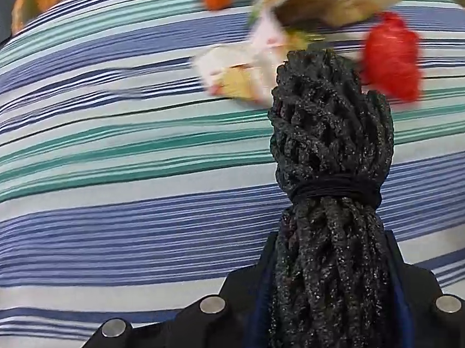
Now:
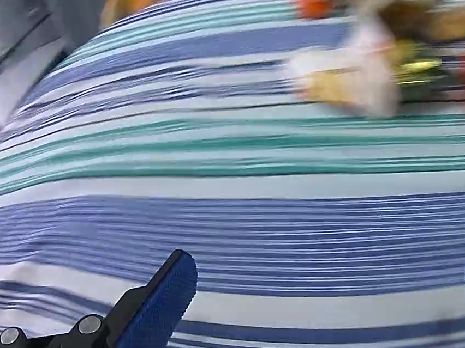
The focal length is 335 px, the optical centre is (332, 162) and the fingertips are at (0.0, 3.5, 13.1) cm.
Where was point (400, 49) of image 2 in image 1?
[300, 41]
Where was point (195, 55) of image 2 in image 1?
[110, 56]
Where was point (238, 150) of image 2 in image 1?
[163, 151]
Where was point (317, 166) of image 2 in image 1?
[235, 159]
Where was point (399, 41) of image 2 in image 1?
[300, 32]
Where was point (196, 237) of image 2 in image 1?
[139, 237]
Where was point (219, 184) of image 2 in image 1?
[151, 185]
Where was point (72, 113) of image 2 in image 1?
[0, 129]
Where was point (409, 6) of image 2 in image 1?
out of view
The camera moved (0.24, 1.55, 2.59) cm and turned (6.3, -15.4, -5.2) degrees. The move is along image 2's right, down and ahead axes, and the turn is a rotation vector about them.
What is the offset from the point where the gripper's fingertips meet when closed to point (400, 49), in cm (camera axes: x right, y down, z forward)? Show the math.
Same point in image 1: (300, 41)
Lens distortion: small
Without the rotation = (300, 41) rotated by (-6.3, 15.4, 5.2) degrees = (400, 82)
Disparity in y = 82 - 49 = 33 px
Pixels from centre = 82 - 162 = -80 px
Depth = (focal length * move down - pixels from centre * move ahead) / disparity = (335 * 1.55 - (-80) * 2.59) / 33 = (519.25 - (-207.2)) / 33 = 726.45 / 33 = 22.0 cm
Right of the camera ~ 4.7 cm
Down from the camera ~ -7.9 cm
Offset = (right, down, depth) - fingertips = (4.7, -7.9, 22.0) - (0.0, 3.5, 13.1) = (4.7, -11.4, 8.9) cm
Would closing now pinch that exact spot? no
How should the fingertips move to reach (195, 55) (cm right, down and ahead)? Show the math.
Same point in image 1: (110, 56)
Lens distortion: too large to triangulate
Estimated depth ~ 27.2 cm
Right of the camera ~ -12.3 cm
Down from the camera ~ -9.7 cm
Offset = (right, down, depth) - fingertips = (-12.3, -9.7, 27.2) - (0.0, 3.5, 13.1) = (-12.3, -13.2, 14.1) cm
Would closing now pinch that exact spot? no
